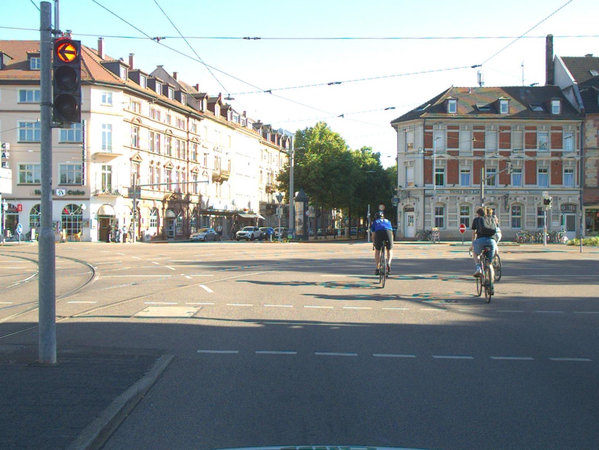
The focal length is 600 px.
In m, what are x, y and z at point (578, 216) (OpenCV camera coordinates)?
(26.89, -0.77, 58.30)

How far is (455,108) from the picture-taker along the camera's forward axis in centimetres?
5821

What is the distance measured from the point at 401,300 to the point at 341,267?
7501 millimetres

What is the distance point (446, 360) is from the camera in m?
6.95

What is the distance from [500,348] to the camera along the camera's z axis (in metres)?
7.53

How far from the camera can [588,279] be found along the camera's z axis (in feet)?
54.2

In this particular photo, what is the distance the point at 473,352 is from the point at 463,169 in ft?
175

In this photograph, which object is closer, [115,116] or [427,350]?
[427,350]

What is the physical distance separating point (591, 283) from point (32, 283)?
13.8 meters

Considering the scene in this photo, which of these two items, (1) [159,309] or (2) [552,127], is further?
(2) [552,127]

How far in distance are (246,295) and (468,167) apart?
49.7 metres

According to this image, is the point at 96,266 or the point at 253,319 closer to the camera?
the point at 253,319

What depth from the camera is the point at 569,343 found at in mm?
7945

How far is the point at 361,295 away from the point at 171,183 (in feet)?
156

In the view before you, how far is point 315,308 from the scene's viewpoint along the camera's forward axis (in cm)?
1047

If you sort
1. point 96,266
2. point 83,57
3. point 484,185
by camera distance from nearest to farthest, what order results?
point 83,57
point 96,266
point 484,185

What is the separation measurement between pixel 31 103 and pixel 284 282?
50.6 m

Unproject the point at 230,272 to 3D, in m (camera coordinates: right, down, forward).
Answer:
(-2.00, 1.28, 17.35)

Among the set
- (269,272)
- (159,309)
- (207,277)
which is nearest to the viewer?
(159,309)

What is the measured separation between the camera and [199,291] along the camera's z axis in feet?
40.9

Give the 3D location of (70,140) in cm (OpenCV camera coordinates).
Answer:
(-2179, -764, 5729)

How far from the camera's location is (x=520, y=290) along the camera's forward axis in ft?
45.5

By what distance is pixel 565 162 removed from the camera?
5819cm
